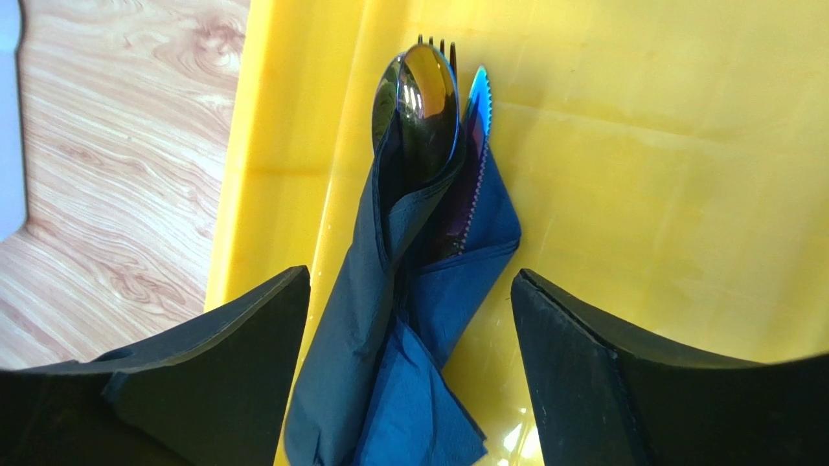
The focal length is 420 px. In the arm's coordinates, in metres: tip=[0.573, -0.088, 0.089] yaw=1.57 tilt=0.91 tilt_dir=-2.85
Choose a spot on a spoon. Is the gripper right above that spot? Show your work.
Spoon: pixel (427, 85)
Where the gripper would land: (431, 270)
Error right in the picture: about 0.002 m
Error up in the picture: about 0.075 m
Picture right, in the arm's axes = (cos(yaw), sin(yaw)) = (cos(1.57), sin(1.57)) = (0.001, 1.000)
Picture up, in the arm's axes = (-sin(yaw), cos(yaw)) = (-1.000, 0.001)
Move = error right * picture right + error up * picture up = 0.002 * (0.001, 1.000) + 0.075 * (-1.000, 0.001) = (-0.075, 0.002) m
Goal = tip + move = (0.573, -0.088) + (-0.075, 0.002) = (0.498, -0.086) m
Length of the move = sqrt((-0.075)^2 + 0.002^2) = 0.075 m
Lined up (within 0.02 m)? 0.075 >= 0.02, so no
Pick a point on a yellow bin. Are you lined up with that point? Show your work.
Yellow bin: pixel (660, 114)
Where the gripper would land: (431, 270)
Error right in the picture: about 0.089 m
Error up in the picture: about 0.063 m
Picture right, in the arm's axes = (cos(yaw), sin(yaw)) = (cos(1.57), sin(1.57)) = (0.001, 1.000)
Picture up, in the arm's axes = (-sin(yaw), cos(yaw)) = (-1.000, 0.001)
Move = error right * picture right + error up * picture up = 0.089 * (0.001, 1.000) + 0.063 * (-1.000, 0.001) = (-0.063, 0.089) m
Goal = tip + move = (0.573, -0.088) + (-0.063, 0.089) = (0.510, 0.001) m
Length of the move = sqrt((-0.063)^2 + 0.089^2) = 0.109 m
Lined up (within 0.02 m)? 0.109 >= 0.02, so no
